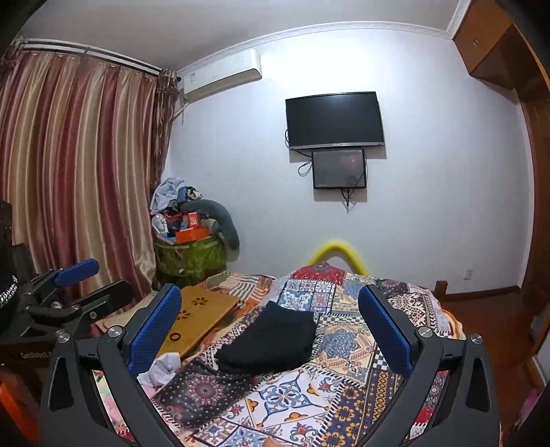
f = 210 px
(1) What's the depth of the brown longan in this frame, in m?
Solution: Not found
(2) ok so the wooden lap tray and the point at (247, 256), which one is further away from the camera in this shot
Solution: point at (247, 256)
